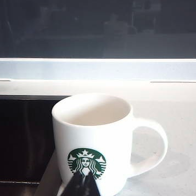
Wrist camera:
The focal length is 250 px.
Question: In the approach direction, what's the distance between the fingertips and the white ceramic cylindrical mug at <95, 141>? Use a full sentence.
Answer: Ignoring sideways offset, the white ceramic cylindrical mug at <95, 141> is ahead of the fingertips along the tool axis by 0.106 m.

